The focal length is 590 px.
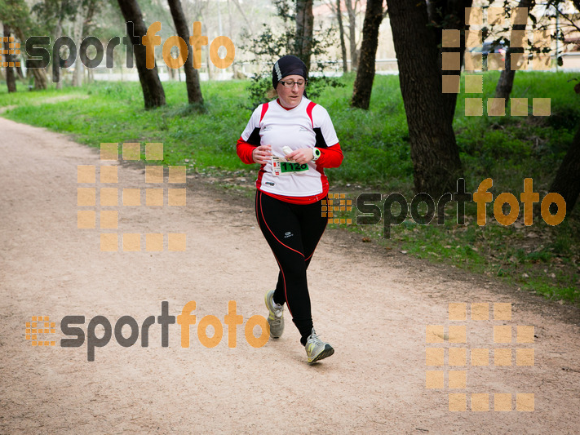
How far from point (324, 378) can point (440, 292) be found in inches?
102

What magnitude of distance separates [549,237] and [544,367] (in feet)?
13.4

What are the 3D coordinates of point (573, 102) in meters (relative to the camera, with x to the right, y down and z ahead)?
(7.47, -3.03, 15.73)

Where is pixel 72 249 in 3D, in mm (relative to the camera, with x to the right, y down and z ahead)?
(-2869, 419, 7756)

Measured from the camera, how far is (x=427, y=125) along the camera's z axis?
9.94 meters

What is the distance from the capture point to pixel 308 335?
4703 millimetres

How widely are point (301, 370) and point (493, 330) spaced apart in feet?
6.79

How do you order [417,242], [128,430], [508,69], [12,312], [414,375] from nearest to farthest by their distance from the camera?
[128,430] < [414,375] < [12,312] < [417,242] < [508,69]

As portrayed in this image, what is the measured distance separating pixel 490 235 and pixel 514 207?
1.23 meters

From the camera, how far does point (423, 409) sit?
4106mm

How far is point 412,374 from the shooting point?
15.2 ft

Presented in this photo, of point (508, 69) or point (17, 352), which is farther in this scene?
point (508, 69)

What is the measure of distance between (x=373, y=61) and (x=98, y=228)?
11334mm

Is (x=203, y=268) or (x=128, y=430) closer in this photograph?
(x=128, y=430)

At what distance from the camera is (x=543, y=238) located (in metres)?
8.47

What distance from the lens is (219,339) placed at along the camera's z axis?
523cm

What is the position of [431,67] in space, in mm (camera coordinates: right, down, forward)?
(2339, -2490, 9870)

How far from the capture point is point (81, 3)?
36314 mm

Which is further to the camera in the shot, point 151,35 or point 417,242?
point 151,35

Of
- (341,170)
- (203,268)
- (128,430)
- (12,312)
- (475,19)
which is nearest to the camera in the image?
(128,430)

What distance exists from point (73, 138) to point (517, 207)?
528 inches

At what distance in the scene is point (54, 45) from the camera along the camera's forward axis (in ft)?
131

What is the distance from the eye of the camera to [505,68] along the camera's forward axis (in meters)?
15.7
